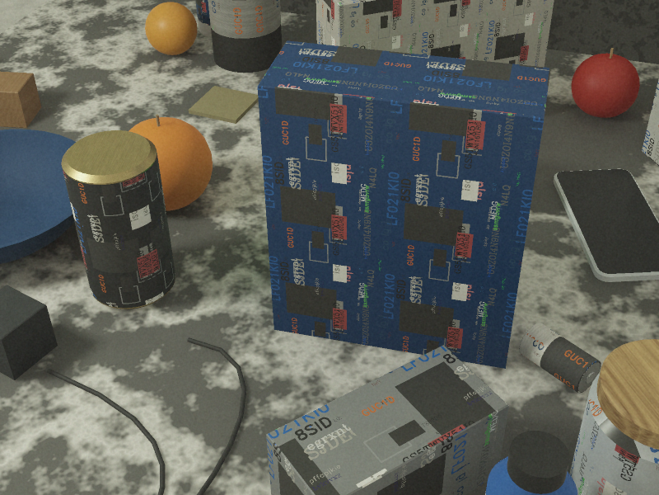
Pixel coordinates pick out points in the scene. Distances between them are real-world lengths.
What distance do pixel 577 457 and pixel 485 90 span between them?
0.720 feet

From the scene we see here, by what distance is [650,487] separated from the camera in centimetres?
48.0

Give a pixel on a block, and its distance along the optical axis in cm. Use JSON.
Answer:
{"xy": [23, 332], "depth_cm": 62.9}

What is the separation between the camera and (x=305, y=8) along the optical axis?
131.7cm

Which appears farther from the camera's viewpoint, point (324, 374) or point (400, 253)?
point (324, 374)

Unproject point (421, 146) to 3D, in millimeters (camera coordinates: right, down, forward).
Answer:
(55, -60, 546)

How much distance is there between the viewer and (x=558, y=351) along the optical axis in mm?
620

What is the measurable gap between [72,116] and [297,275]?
15.71 inches

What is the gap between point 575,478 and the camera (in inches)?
20.90

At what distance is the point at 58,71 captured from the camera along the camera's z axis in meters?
0.995

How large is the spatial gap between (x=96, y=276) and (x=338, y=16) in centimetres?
29.4

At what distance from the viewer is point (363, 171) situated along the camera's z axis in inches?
22.33

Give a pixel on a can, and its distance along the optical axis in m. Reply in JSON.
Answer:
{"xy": [120, 218], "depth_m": 0.637}

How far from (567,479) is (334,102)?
0.811 feet

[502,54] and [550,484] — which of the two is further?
[502,54]

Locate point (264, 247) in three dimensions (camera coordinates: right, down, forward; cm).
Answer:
(-5.4, 0.0, 75.1)

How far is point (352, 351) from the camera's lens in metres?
0.657

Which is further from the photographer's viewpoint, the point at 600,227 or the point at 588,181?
the point at 588,181

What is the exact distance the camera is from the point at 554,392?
62.4 centimetres
